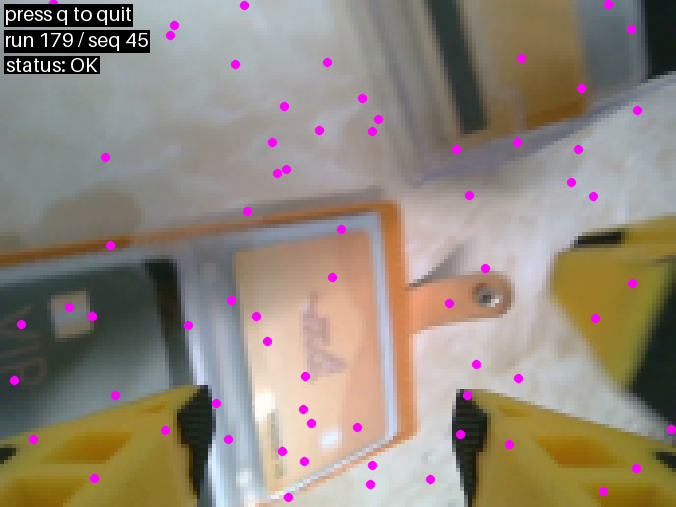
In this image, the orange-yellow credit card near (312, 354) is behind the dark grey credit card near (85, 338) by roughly 3.8cm.
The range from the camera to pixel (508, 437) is 6.9cm.
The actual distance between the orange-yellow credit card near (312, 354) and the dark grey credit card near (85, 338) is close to 7.1cm.
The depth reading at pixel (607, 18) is 15.5cm.
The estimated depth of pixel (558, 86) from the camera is 15.4cm.
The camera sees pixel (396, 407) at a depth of 17.3cm.
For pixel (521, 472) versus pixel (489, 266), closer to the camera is pixel (521, 472).
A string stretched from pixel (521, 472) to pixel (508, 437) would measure 0.6cm.
